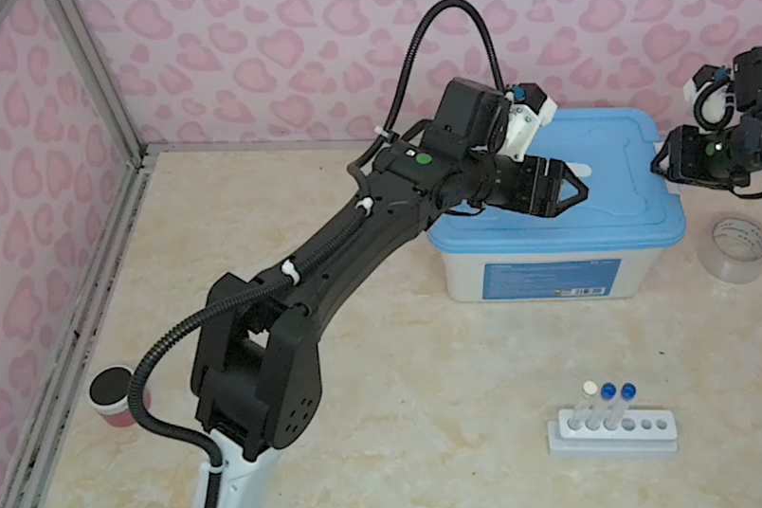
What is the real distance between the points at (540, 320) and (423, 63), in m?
0.446
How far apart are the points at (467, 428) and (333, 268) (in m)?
0.422
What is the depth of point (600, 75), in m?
1.162
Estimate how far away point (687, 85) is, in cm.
89.6
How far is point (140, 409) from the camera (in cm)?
49.2
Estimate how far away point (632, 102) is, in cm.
120.7
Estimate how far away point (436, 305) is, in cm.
103.0
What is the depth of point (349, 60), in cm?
113.1
